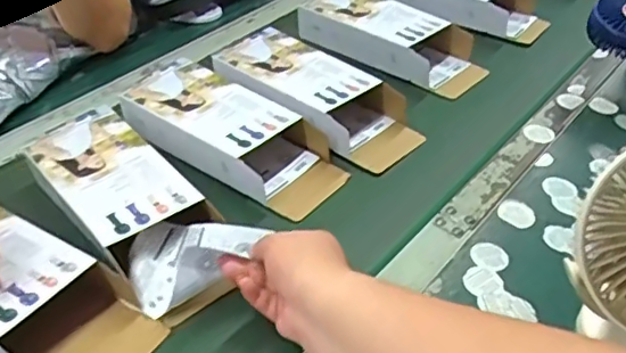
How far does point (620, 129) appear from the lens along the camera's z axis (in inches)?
27.78

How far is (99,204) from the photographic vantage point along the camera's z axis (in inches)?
21.48

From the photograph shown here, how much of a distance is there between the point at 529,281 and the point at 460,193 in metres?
0.121

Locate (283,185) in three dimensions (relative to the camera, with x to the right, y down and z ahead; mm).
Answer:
(-29, 9, 645)

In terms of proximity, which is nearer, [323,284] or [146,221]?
[323,284]

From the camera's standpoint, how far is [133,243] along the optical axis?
1.794 ft

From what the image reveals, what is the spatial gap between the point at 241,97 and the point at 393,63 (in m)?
0.205

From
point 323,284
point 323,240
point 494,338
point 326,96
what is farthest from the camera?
point 326,96

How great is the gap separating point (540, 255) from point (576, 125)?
20.9 centimetres

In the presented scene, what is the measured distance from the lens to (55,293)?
479mm

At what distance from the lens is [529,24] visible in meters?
0.864

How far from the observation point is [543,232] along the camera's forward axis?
59.2 cm

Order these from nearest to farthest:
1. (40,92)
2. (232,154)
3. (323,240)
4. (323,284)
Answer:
(323,284) < (323,240) < (232,154) < (40,92)

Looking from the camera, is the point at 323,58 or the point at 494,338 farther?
the point at 323,58

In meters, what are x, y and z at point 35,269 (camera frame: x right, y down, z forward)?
(-0.215, 0.072, 0.492)

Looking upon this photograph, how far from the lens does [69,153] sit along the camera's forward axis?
1.966 feet

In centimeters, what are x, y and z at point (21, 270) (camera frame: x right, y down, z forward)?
(-22.6, 7.3, 49.2)

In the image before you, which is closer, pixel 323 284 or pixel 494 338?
pixel 494 338

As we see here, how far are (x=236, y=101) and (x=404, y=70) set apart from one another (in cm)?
22.1

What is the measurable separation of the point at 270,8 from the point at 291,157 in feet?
1.117

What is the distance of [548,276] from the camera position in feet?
1.793

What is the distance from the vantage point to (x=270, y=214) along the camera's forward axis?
24.22 inches

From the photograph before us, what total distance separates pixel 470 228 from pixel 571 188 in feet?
0.401
